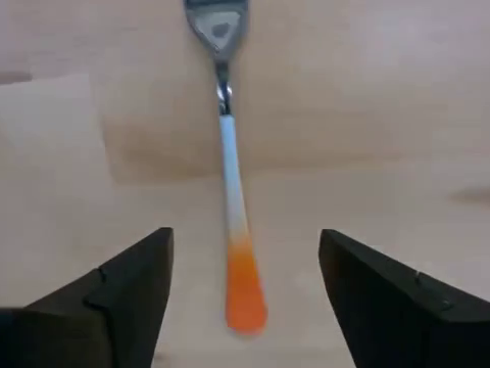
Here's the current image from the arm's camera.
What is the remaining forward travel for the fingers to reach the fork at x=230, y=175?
The axial distance from the jaws to the fork at x=230, y=175 is 0.034 m.

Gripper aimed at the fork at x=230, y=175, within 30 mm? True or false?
True.

